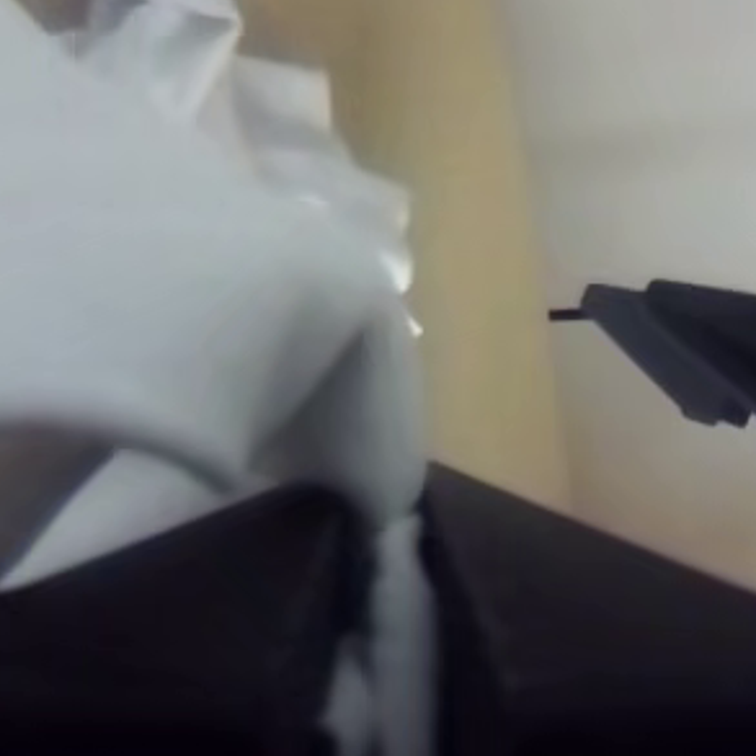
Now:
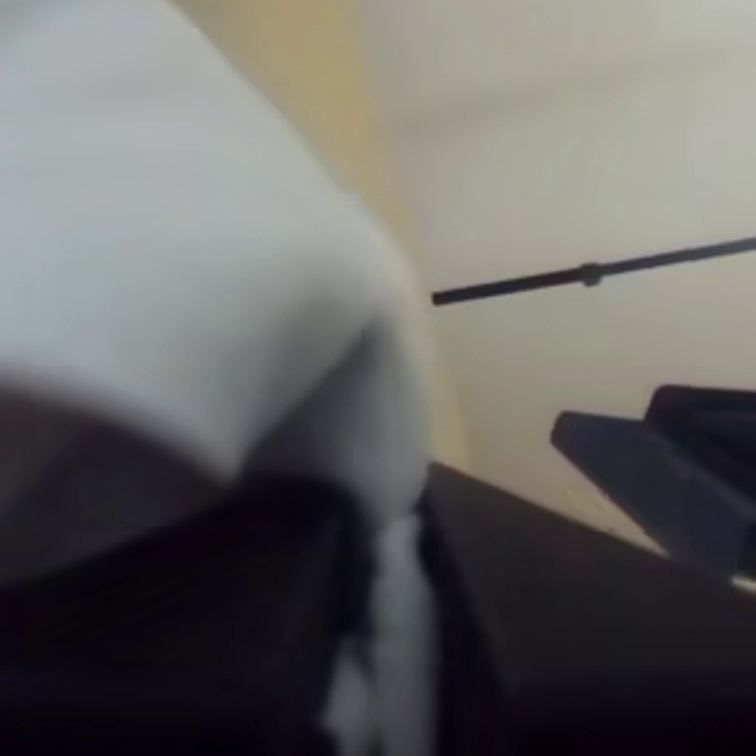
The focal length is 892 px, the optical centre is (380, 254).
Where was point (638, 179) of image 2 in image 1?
out of view
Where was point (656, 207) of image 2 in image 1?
out of view
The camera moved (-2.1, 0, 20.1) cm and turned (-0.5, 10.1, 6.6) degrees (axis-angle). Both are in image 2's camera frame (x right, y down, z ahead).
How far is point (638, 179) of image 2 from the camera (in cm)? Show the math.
Same point in image 1: out of view, so can't triangulate
Depth by eye ≈ 158.3 cm
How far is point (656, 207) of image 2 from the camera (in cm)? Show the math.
Same point in image 1: out of view, so can't triangulate
Depth by eye ≈ 159.0 cm
